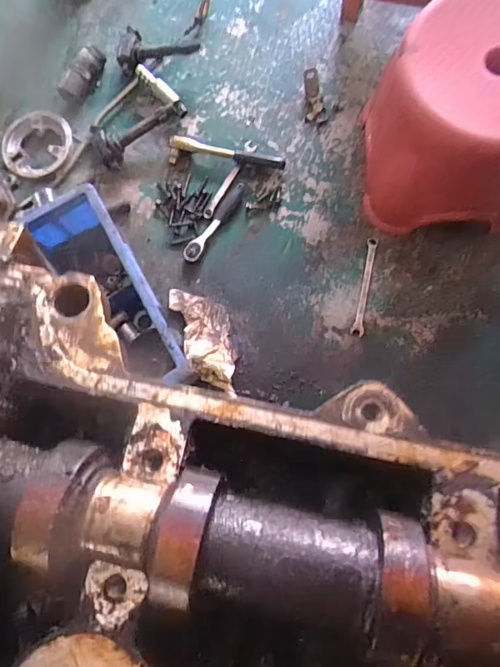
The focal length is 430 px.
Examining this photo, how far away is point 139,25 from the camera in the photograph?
74.4 centimetres

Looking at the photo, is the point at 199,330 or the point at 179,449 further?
the point at 199,330

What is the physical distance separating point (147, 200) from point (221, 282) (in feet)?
0.610

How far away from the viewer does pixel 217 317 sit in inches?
26.03

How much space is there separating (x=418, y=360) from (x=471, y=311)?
0.331ft

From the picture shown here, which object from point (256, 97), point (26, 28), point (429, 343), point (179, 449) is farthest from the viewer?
point (26, 28)

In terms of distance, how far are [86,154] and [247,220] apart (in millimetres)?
292

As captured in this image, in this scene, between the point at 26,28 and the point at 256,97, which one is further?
the point at 26,28

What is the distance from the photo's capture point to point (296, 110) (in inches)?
27.54

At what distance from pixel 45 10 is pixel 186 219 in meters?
0.491

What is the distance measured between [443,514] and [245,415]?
2.38 inches

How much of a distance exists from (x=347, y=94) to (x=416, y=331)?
399 mm

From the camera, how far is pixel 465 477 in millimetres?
119

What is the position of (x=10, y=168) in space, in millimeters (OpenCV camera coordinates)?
(-395, -272, 710)

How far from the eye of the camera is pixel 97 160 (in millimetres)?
713

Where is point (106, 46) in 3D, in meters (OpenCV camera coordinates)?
(-0.248, -0.497, 0.746)

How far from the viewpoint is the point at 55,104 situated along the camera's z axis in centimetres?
74.6

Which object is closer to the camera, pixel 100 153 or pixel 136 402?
pixel 136 402

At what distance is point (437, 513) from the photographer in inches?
4.59

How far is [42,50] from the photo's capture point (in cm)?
77.1

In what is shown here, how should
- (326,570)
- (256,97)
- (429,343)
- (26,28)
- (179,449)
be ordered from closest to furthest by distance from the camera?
(326,570) < (179,449) < (429,343) < (256,97) < (26,28)

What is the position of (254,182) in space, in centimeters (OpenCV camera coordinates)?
(0.7, -24.3, 69.0)

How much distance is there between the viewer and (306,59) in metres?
0.708
